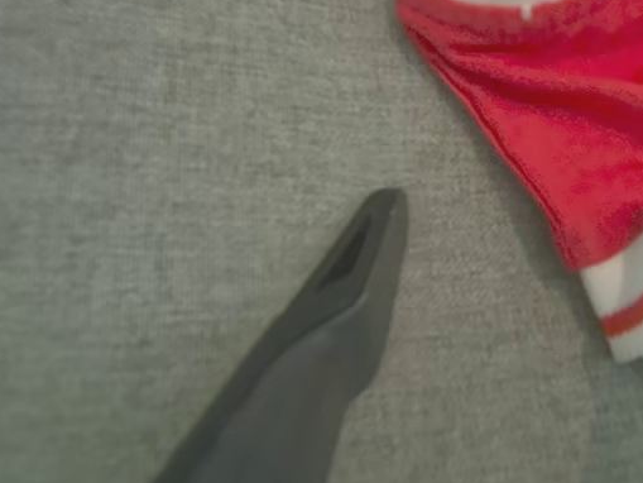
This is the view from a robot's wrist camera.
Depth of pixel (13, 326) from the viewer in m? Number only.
0.089

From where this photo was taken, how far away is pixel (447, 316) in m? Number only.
0.094

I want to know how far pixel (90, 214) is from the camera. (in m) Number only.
0.094

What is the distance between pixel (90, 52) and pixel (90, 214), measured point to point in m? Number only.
0.025

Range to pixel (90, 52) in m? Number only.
0.101

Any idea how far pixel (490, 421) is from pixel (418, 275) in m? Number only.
0.024

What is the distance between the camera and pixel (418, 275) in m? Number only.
0.095

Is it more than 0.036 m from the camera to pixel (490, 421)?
Yes

